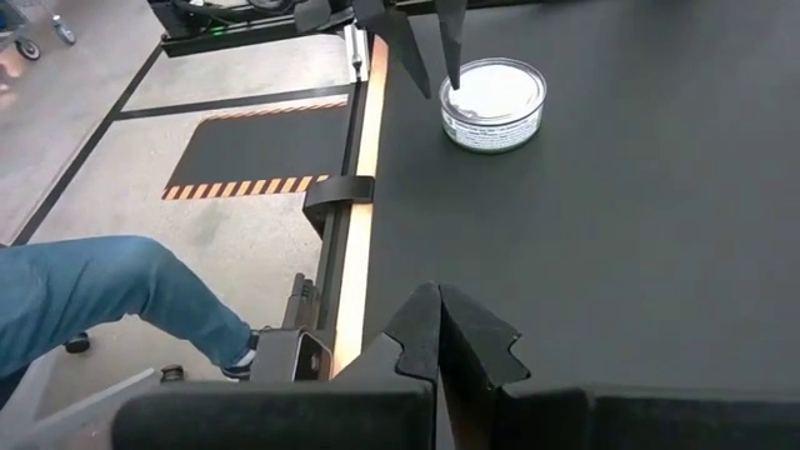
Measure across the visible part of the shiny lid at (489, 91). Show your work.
Physical span ~ 8.3 cm
Opposite edges: (440, 91), (545, 91)
Span in the image = 545 - 440 = 105 px
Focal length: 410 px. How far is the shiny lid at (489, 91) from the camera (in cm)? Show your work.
Depth = focal length * physical span / span in the image = 410 * 8.3 / 105 = 32.4 cm
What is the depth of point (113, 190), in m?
1.682
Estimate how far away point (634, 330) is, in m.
0.236
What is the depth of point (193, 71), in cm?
214.1
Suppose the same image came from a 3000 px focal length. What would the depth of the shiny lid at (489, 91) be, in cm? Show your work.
Depth = focal length * physical span / span in the image = 3000 * 8.3 / 105 = 237.1 cm
